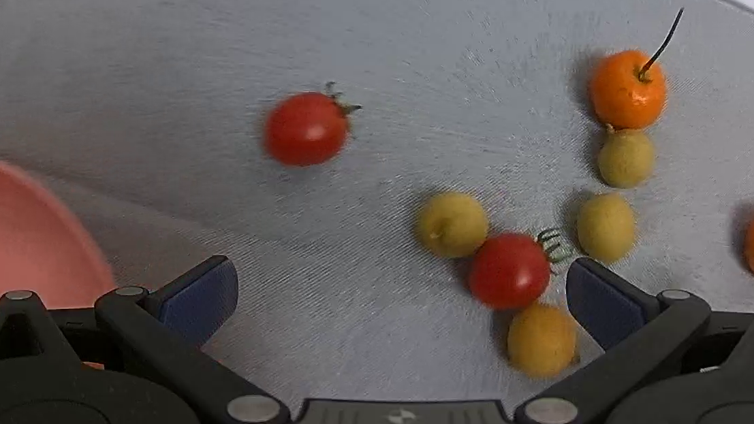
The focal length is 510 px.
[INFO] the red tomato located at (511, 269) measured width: 0.03 meters.
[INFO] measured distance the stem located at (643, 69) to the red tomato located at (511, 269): 0.11 meters.
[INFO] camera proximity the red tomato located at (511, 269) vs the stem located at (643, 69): The red tomato.
